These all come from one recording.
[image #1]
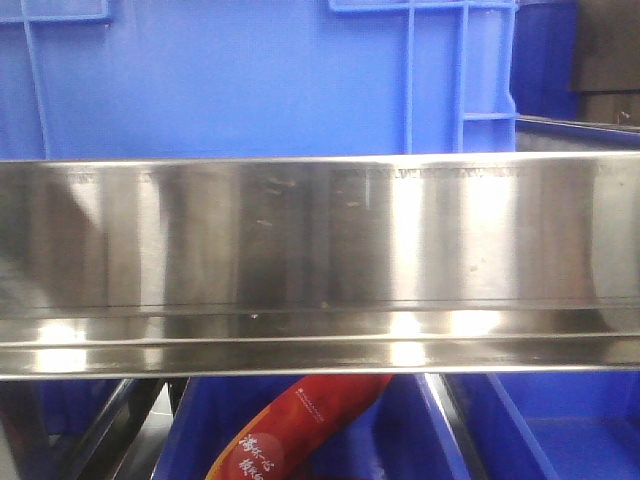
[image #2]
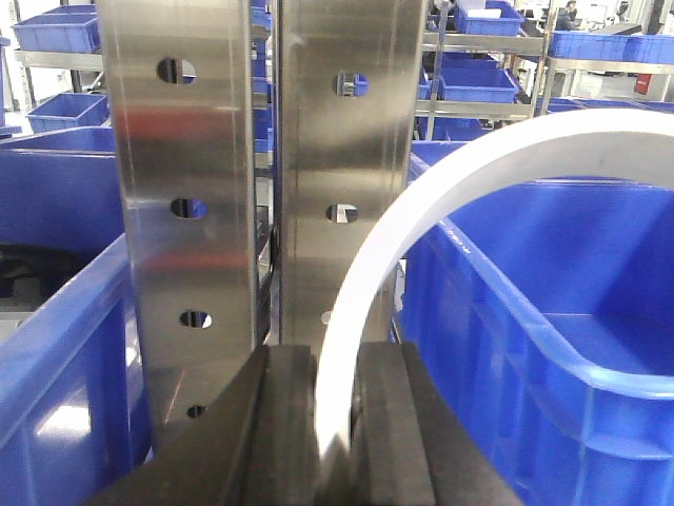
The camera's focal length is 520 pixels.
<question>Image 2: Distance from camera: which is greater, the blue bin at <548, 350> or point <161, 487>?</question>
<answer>the blue bin at <548, 350></answer>
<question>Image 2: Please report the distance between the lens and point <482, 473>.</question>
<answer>7cm</answer>
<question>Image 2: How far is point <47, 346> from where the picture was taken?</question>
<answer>18cm</answer>
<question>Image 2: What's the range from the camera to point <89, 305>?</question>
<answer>21cm</answer>
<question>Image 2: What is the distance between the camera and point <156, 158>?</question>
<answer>18cm</answer>
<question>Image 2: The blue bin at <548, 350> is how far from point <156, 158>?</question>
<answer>17cm</answer>
